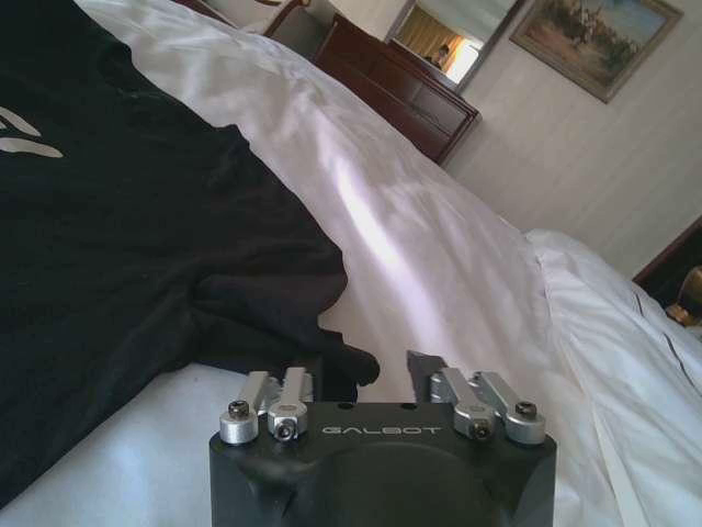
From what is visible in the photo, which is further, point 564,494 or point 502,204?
point 502,204

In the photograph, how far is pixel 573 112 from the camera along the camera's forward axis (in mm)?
2922

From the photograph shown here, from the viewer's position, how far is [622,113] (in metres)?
2.83

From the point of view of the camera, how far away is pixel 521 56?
294.0 centimetres

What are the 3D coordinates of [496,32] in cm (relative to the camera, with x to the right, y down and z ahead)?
(102.5, -160.2, 291.4)

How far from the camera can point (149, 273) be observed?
23.0 cm

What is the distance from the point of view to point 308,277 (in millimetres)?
326

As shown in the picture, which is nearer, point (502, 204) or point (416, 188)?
point (416, 188)

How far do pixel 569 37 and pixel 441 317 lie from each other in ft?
10.55

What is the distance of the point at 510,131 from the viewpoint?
3074 mm

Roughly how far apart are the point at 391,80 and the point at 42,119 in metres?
2.80

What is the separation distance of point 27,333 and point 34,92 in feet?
0.77

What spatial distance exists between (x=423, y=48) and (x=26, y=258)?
337.1 centimetres

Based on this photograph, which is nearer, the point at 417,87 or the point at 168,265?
the point at 168,265

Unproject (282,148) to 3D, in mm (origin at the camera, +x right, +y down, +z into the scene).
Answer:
(-79, -147, 534)

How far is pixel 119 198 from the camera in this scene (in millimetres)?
270

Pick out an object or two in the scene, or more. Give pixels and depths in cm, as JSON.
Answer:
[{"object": "black sleeve", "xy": [273, 318], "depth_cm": 23.7}]

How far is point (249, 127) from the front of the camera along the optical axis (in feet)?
1.69
